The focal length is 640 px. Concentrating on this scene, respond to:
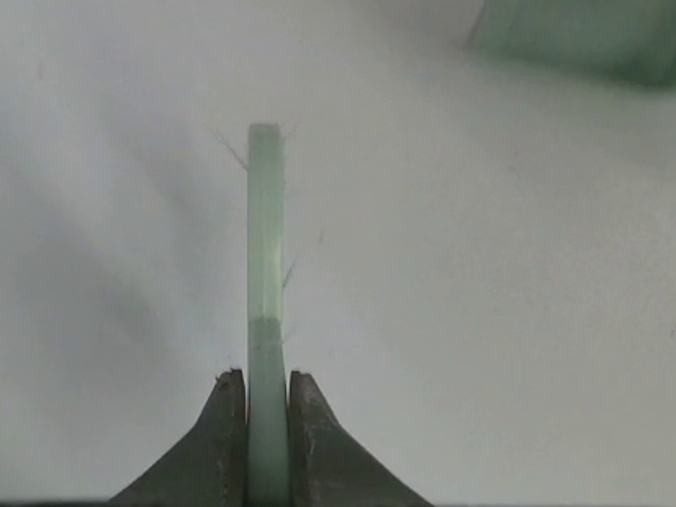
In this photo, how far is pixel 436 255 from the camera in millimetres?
379

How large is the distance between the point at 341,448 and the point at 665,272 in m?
0.328

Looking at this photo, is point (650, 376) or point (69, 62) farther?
point (69, 62)

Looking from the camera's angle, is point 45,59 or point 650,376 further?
point 45,59

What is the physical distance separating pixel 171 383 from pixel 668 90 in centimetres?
33.2

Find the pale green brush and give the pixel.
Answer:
(267,244)

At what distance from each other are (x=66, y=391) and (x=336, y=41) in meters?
0.281

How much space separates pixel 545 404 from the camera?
1.235ft

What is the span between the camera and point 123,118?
0.395 meters

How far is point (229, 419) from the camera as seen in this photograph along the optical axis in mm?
106

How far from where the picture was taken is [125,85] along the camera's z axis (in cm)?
39.4

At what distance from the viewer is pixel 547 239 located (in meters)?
0.373

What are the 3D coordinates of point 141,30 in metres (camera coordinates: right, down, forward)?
(-0.121, -0.137, 0.392)

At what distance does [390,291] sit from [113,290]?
6.91 inches

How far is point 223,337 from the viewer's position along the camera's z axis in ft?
1.291

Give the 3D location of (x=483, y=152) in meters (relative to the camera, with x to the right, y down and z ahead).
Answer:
(0.081, -0.056, 0.374)

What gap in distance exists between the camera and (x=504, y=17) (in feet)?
1.215
